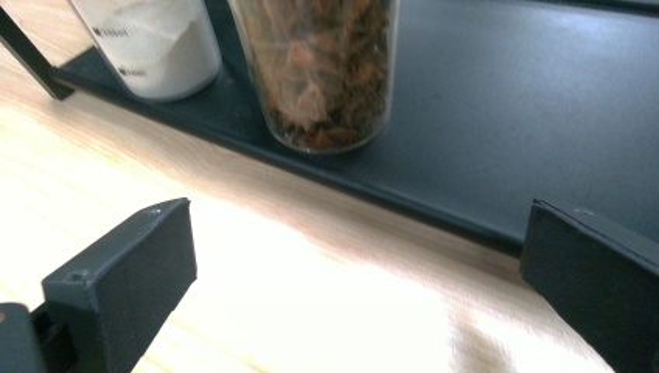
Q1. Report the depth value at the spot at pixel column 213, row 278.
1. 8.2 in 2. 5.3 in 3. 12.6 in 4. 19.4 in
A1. 2

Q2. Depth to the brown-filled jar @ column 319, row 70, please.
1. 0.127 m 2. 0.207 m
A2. 1

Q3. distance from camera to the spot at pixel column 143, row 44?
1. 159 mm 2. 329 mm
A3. 1

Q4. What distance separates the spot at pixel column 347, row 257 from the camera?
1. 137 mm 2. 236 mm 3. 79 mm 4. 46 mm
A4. 1

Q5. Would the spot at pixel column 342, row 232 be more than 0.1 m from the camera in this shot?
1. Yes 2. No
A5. 1

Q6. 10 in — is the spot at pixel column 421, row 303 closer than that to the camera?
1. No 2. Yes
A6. 2

